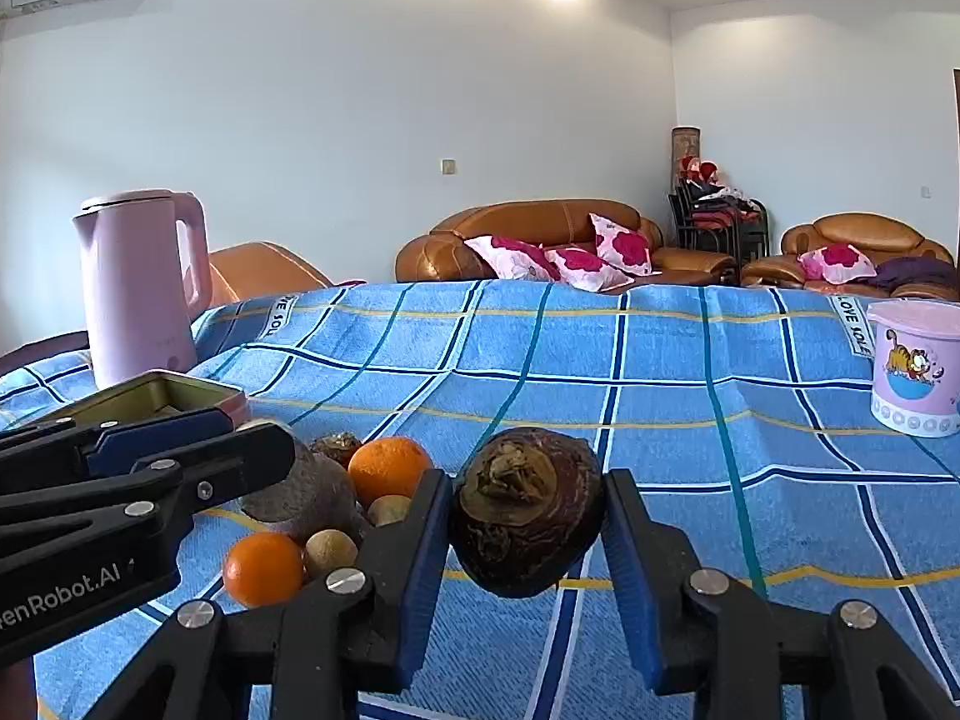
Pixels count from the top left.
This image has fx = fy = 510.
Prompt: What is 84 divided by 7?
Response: 12

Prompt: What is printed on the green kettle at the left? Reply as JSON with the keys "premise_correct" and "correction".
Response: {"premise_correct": false, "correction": "The kettle at the left is pink, not green, and no clear printed picture can be seen on it."}

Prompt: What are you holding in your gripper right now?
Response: A dark, round root vegetable or fruit

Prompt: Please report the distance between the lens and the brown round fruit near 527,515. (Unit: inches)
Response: 4.0

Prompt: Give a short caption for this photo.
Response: Robot gripper above a blue plaid cloth

